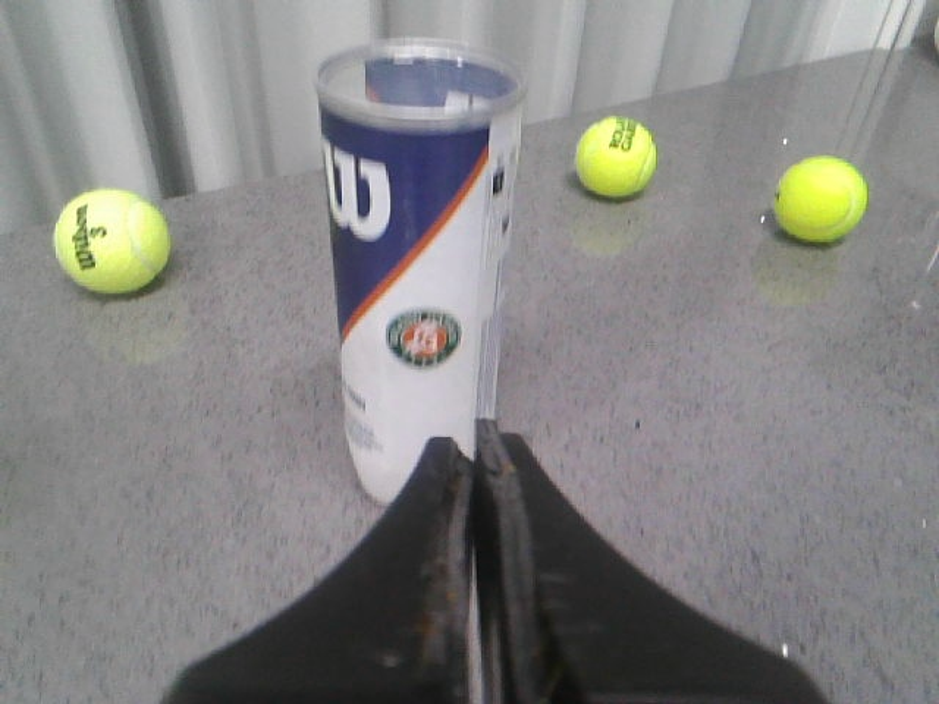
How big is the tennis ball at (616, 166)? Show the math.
Physical size ≈ 6.6 cm
Edges: (616, 116), (616, 197)
Size in pixels = 197 - 116 = 81 px
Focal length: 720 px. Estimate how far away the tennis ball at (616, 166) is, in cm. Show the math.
Depth = focal length * physical size / size in pixels = 720 * 6.6 / 81 = 58.7 cm
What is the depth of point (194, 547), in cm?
33.5
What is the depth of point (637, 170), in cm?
59.2
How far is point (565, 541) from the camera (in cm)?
8.4
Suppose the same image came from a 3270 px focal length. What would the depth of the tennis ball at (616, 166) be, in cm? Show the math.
Depth = focal length * physical size / size in pixels = 3270 * 6.6 / 81 = 266.4 cm
